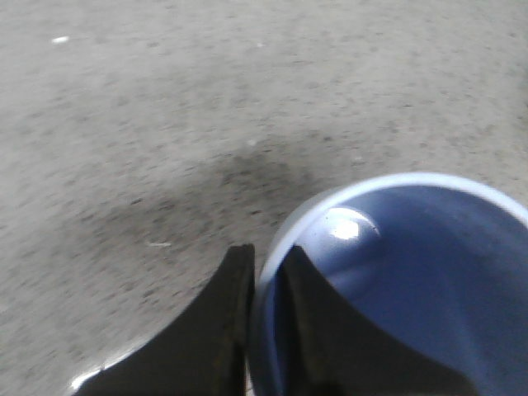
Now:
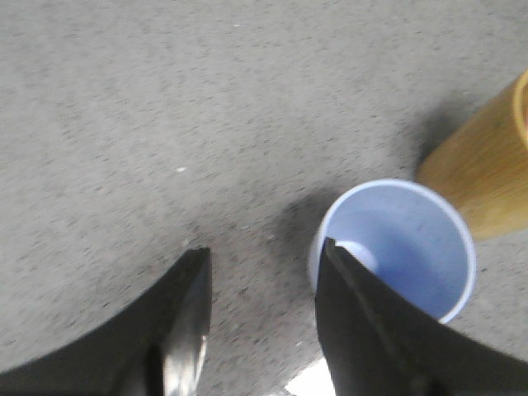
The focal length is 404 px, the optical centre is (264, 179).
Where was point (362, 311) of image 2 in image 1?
on the gripper
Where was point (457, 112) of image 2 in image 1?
out of view
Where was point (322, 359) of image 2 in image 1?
hidden
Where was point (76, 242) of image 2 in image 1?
[110, 111]
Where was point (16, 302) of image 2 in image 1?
[22, 173]
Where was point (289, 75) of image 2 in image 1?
out of view
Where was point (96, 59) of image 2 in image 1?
out of view
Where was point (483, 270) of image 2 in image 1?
out of view
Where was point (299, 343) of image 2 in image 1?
hidden
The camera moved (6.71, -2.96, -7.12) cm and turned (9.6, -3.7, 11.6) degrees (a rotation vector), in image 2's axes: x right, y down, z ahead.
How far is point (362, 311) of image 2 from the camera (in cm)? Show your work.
Match in image 1: it moves with the camera, so can't triangulate
Depth ~ 8.3 cm
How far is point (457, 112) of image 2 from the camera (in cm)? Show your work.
Match in image 1: out of view, so can't triangulate
Depth ~ 35.3 cm
